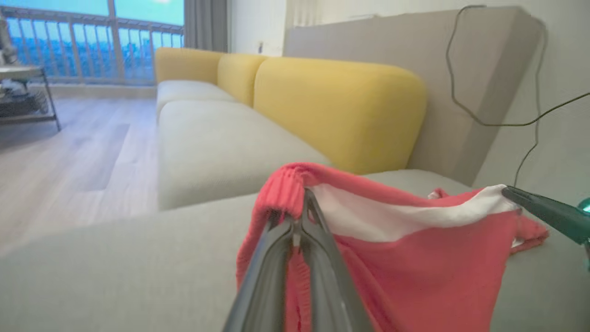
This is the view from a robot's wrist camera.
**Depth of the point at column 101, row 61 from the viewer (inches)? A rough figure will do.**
117 inches

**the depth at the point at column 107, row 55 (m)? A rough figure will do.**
2.96 metres

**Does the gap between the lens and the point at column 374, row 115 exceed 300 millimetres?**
Yes

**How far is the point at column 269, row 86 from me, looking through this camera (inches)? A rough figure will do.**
54 inches

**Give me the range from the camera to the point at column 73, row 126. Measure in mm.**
1814 millimetres

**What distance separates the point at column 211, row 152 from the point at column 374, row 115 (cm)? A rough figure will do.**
54 centimetres

